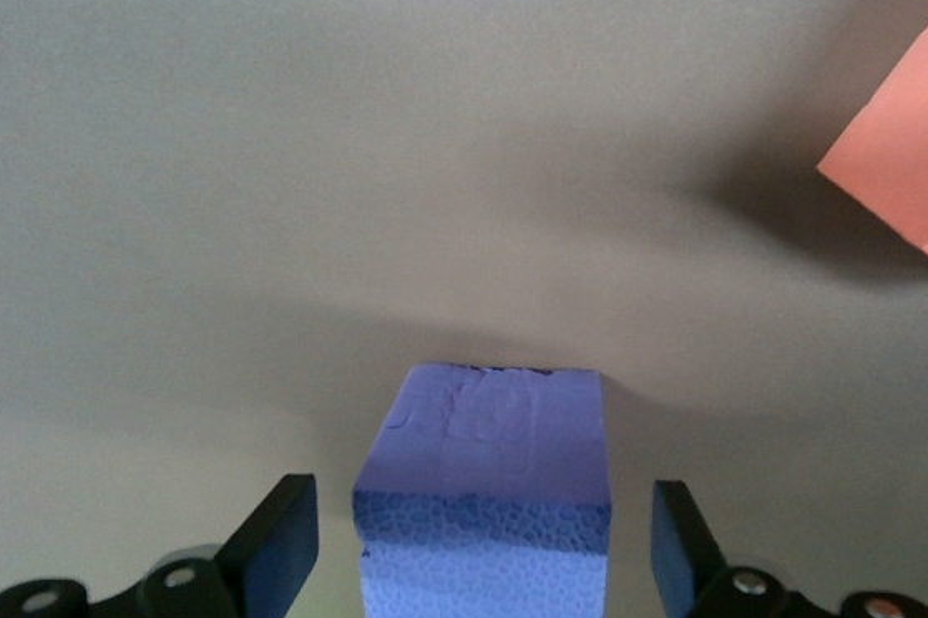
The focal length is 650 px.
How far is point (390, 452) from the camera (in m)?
0.160
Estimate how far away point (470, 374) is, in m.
0.196
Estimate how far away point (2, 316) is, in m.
0.207
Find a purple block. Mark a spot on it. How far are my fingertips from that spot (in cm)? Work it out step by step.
Where the fingertips would meet: at (484, 518), depth ~ 16.4 cm
Purple block: at (483, 442), depth ~ 16.4 cm
Ahead = object depth - fingertip depth = 16.4 - 16.4 = 0.0 cm
Right of the fingertips ~ 0.0 cm
Down from the fingertips ~ -1.9 cm
Distance = sqrt(ahead**2 + right**2 + down**2) = sqrt(0.0**2 + 0.0**2 + (-1.9)**2) = 1.9 cm
